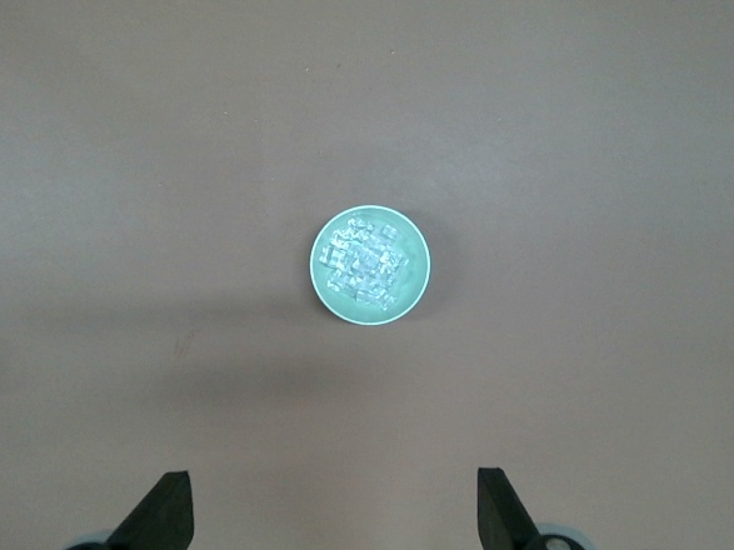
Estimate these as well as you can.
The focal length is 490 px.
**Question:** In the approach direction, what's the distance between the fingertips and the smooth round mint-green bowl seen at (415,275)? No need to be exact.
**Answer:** About 16 inches.

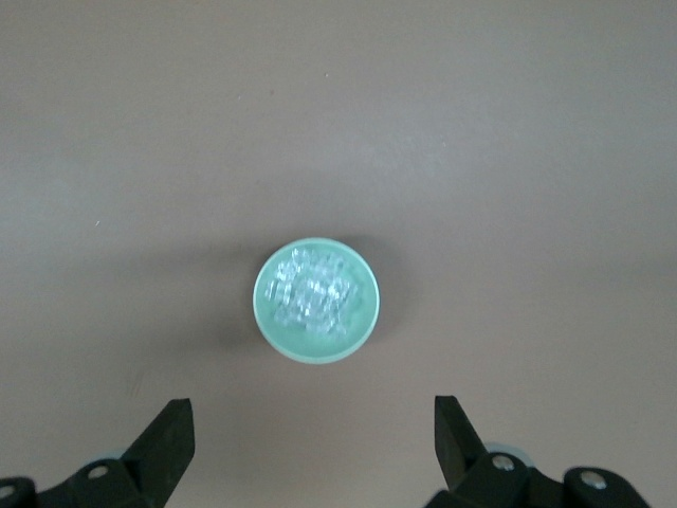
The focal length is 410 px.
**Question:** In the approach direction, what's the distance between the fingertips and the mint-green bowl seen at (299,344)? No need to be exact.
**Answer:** About 11 inches.

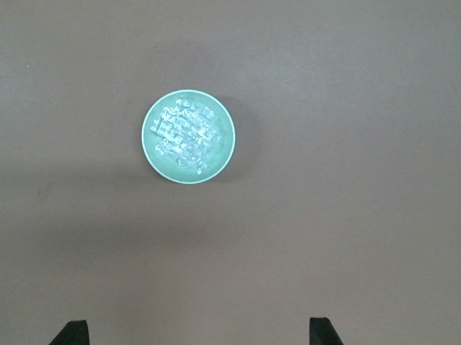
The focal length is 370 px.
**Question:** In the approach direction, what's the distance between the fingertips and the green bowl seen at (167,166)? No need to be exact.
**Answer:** About 16 inches.

